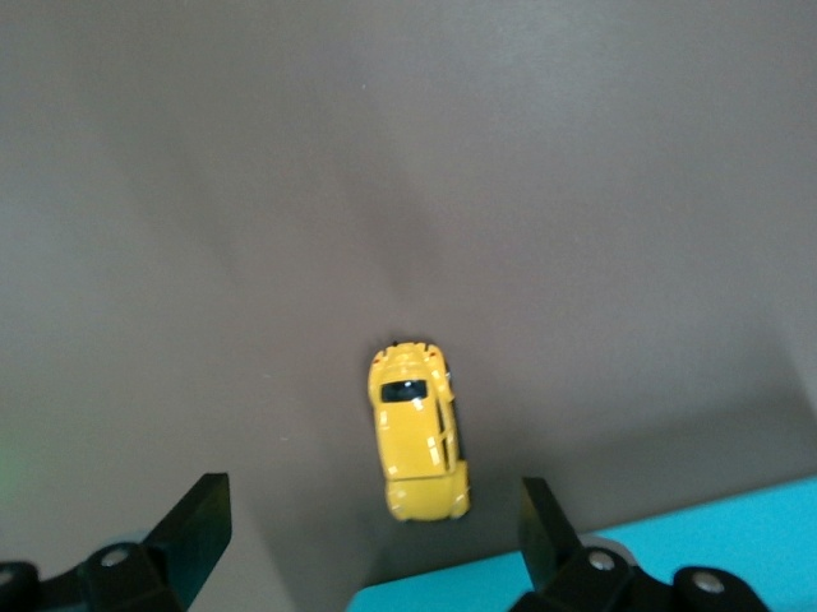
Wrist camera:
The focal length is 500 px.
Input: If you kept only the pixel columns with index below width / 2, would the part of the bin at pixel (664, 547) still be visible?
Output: no
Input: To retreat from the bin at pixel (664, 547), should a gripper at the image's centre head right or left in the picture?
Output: left
